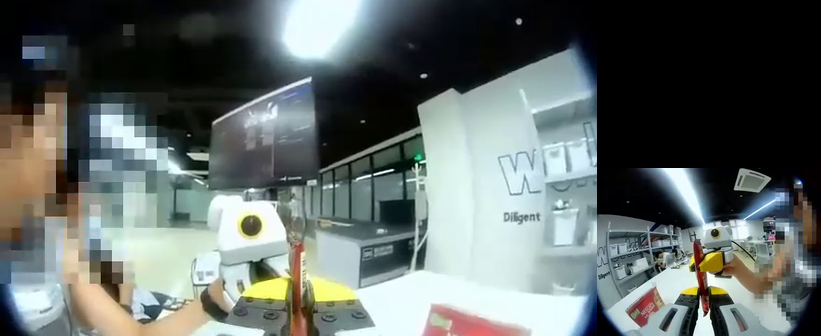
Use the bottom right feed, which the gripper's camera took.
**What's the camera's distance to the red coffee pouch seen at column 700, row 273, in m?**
~0.10 metres.

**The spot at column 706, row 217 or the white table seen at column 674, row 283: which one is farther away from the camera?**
The spot at column 706, row 217.

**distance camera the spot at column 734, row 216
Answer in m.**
~4.16 metres.

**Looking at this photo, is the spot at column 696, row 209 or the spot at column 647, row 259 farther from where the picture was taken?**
The spot at column 696, row 209.

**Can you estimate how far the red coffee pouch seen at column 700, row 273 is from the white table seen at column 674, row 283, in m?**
~0.68 metres.

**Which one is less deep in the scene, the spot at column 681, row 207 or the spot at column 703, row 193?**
The spot at column 703, row 193.

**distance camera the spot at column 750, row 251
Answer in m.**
~3.33 metres.

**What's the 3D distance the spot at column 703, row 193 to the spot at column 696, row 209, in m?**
~1.01 metres.

